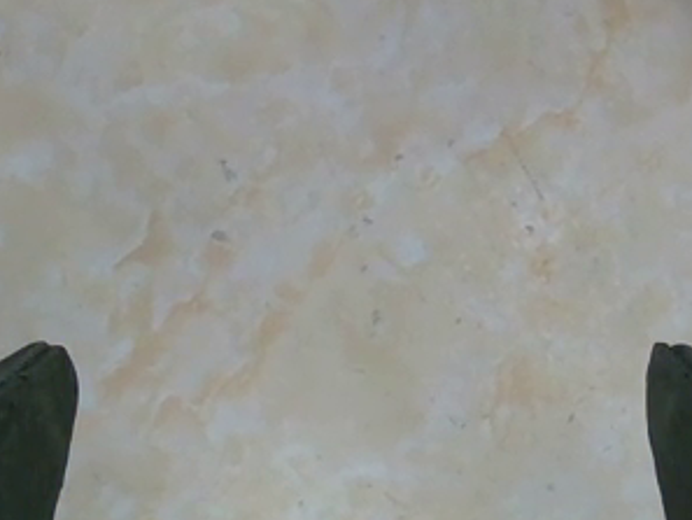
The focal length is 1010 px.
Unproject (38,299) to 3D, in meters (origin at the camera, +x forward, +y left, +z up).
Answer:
(0.381, 0.116, -0.015)

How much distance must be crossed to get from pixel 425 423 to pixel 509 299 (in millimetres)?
60

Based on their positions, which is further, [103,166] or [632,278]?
[632,278]

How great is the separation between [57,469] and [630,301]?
314 millimetres

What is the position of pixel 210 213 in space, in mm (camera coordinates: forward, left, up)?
(392, 52, 18)

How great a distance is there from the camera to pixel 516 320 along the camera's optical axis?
1.334 feet

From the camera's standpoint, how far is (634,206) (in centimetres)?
41.7

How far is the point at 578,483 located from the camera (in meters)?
0.407

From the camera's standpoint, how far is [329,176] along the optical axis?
399 mm

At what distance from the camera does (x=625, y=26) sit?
1.382 ft

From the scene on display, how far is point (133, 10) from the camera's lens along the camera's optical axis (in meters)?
0.392

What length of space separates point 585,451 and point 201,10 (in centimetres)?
23.4

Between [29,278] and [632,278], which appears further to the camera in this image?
[632,278]

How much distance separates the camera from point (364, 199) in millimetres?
401

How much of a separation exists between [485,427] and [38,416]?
0.288 metres

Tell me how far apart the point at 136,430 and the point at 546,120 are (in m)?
0.205

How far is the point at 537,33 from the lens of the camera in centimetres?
41.5

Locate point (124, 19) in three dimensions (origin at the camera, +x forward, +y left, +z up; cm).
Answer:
(39.1, 8.6, 9.3)

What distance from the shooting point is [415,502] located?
39.7 centimetres

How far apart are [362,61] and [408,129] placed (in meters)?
0.033
